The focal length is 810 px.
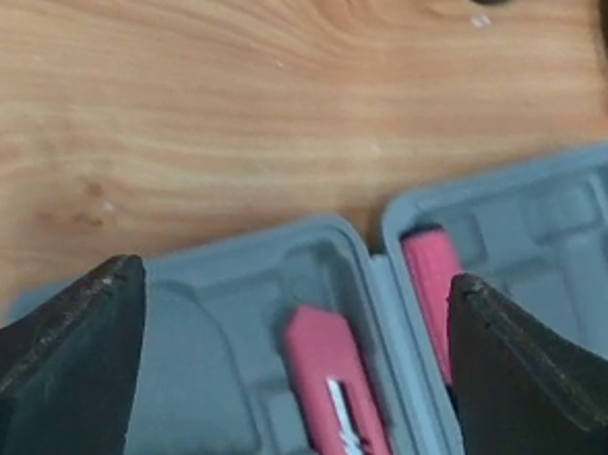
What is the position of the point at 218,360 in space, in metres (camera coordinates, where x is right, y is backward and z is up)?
(-0.029, -0.272, -0.044)

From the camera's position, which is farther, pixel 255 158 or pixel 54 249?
pixel 255 158

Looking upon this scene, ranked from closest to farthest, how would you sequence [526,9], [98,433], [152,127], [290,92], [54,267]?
1. [98,433]
2. [54,267]
3. [152,127]
4. [290,92]
5. [526,9]

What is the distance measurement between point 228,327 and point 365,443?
60 millimetres

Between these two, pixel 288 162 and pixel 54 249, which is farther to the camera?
pixel 288 162

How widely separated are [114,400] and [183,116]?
17.7cm

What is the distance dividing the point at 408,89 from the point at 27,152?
0.149 meters

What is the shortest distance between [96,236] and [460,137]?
0.151 m

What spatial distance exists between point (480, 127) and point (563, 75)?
53 mm

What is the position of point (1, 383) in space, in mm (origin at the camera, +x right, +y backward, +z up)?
(-33, -90, -17)

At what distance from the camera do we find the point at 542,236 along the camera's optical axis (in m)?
0.322

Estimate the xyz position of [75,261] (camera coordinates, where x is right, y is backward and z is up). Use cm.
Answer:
(-7.6, -26.8, -1.1)

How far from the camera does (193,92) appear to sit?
293 millimetres

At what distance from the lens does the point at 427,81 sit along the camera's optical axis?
32.9 cm

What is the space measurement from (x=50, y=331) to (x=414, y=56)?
250 millimetres

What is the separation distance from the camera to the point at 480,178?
0.303 metres

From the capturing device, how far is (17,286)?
260mm

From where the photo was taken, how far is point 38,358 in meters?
0.098

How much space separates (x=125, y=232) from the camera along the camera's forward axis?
0.904ft

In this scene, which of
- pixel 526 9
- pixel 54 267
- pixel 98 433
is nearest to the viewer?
pixel 98 433

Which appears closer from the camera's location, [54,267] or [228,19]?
[54,267]

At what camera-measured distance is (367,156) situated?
313 mm

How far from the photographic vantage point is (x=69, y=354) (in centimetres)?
10.2
